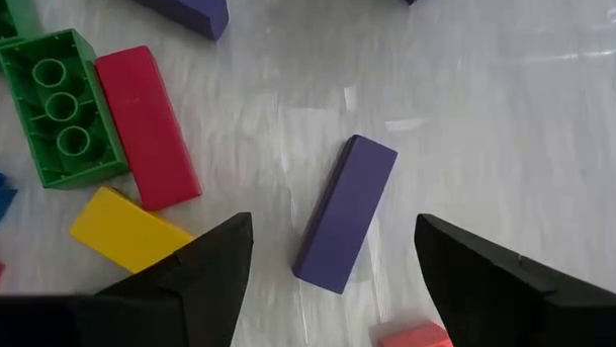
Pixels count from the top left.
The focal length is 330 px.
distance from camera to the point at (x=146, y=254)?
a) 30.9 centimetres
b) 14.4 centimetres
b) 14.4 centimetres
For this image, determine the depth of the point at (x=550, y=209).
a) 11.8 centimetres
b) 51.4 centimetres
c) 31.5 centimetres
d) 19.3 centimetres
d) 19.3 centimetres
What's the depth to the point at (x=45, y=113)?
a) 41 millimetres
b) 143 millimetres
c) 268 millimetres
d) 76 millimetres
b) 143 millimetres
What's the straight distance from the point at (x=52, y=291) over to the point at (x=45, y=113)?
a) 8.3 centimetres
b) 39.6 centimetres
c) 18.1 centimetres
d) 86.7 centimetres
a) 8.3 centimetres
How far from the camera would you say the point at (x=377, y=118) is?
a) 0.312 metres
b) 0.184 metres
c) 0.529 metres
b) 0.184 metres
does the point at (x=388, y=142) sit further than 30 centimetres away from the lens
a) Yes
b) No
b) No
